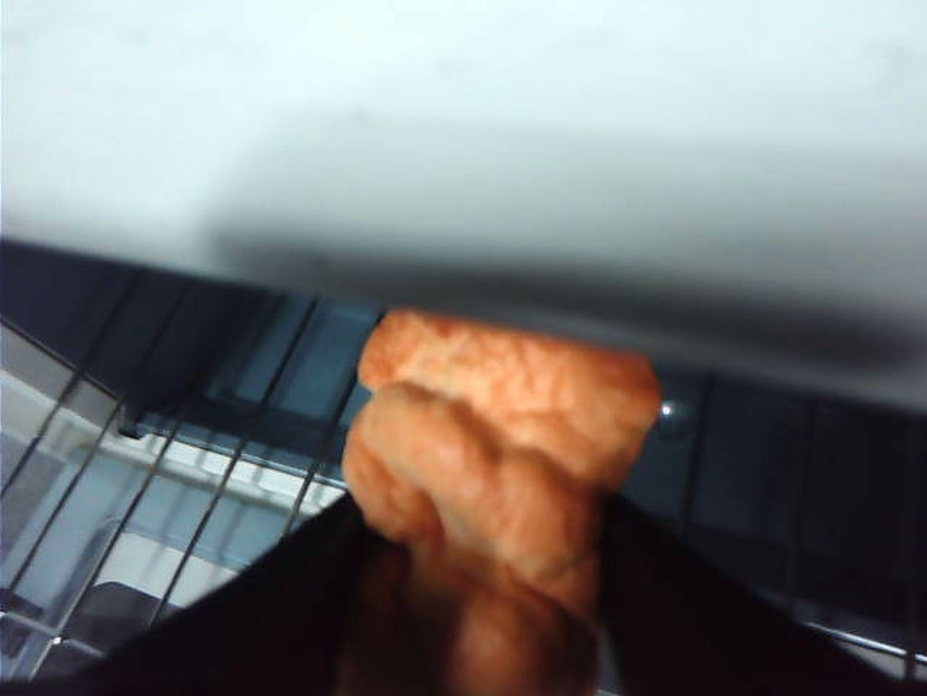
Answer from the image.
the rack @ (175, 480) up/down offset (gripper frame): 5.2 centimeters down.
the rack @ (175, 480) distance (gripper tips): 14.5 centimeters.
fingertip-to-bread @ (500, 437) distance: 3.2 centimeters.
